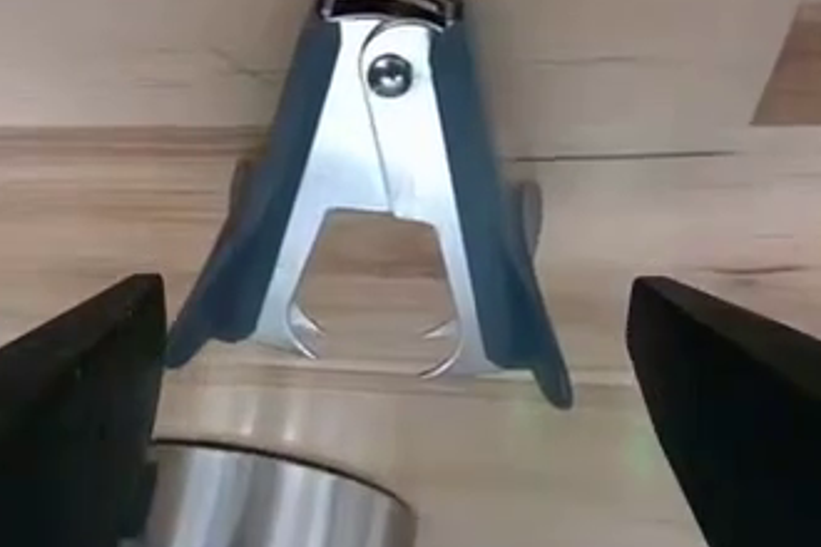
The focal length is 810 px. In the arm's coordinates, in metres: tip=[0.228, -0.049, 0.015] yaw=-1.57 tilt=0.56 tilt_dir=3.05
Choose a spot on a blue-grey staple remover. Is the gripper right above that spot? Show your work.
Blue-grey staple remover: at (371, 197)
Spot straight below the gripper: (397, 172)
Offset right in the image ≈ -0.004 m
Offset up in the image ≈ 0.022 m (as if seen from straight overhead; perspective puts the point's pixel below the landing spot)
Image right, in the arm's axes = (cos(yaw), sin(yaw)) = (cos(-1.57), sin(-1.57)) = (0.001, -1.000)
Image up, in the arm's axes = (-sin(yaw), cos(yaw)) = (1.000, 0.001)
Move = offset right × image right + offset up × image up = -0.004 × (0.001, -1.000) + 0.022 × (1.000, 0.001) = (0.022, 0.004) m
Goal = tip + move = (0.228, -0.049) + (0.022, 0.004) = (0.250, -0.045) m
Distance to move = √(0.022² + 0.004²) = 0.022 m
Lined up (within 0.02 m)? 0.022 ≥ 0.02, so no
